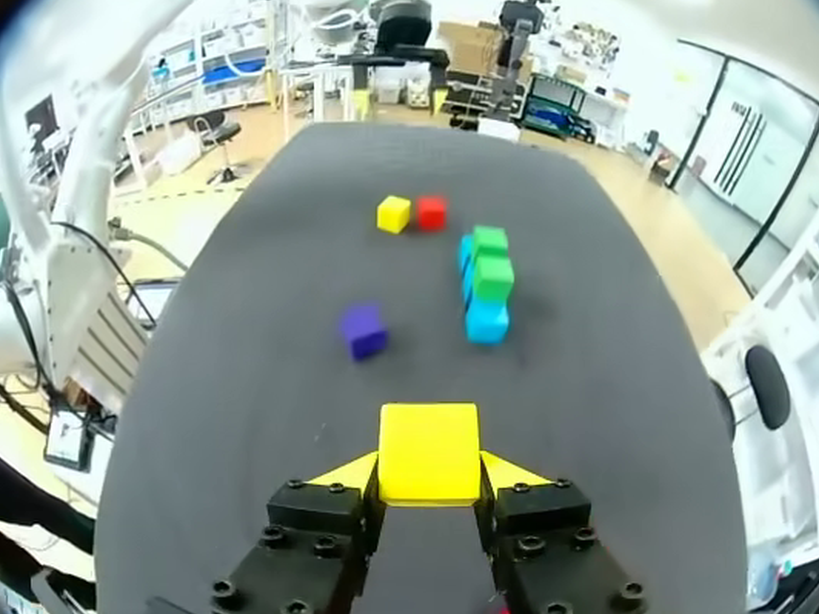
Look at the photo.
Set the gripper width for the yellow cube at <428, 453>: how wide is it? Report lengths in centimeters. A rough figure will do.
Just about 3cm.
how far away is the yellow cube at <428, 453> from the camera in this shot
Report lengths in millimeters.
Depth: 90mm.
